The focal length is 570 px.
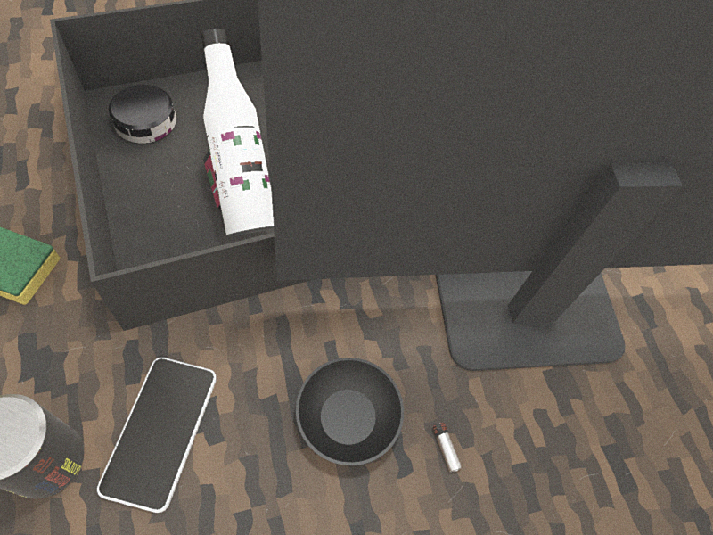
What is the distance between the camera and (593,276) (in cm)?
60.2

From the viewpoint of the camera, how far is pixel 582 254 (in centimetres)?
55.7

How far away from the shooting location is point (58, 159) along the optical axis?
77.0 cm

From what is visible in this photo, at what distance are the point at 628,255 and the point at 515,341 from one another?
0.160 metres

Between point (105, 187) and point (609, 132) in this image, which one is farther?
point (105, 187)

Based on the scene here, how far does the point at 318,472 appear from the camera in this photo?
0.599 metres

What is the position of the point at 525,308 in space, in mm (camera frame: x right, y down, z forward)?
(195, 47, 658)

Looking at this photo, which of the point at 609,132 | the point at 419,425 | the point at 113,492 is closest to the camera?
the point at 609,132

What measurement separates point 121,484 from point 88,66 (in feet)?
1.863

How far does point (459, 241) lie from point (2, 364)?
1.685ft

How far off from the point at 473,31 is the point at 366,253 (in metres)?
0.264

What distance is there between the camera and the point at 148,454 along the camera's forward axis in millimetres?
585

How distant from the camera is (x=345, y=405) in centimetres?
63.3

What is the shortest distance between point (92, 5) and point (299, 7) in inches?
30.49

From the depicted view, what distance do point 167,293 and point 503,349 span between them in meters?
0.391

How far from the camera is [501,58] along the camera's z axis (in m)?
0.369

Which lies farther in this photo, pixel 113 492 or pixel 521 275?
pixel 521 275

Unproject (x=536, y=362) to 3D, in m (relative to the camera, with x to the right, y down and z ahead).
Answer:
(0.212, 0.112, 0.672)

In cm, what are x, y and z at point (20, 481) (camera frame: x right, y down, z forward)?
(-29.3, 18.7, 49.6)

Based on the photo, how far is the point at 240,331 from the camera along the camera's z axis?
0.670 metres

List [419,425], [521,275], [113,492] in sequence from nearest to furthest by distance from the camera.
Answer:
[113,492] < [419,425] < [521,275]

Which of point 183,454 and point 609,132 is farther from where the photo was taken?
point 183,454

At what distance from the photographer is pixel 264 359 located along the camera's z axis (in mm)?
655
